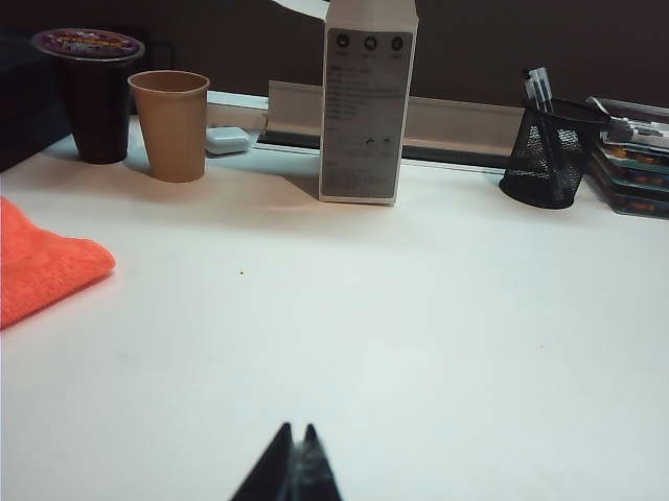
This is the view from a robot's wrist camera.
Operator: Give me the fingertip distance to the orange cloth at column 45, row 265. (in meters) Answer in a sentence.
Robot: Distance from the claw tips to the orange cloth is estimated at 0.294 m.
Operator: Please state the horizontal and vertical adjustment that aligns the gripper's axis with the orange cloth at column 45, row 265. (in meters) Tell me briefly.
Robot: It's 0.191 m to the left and 0.083 m down.
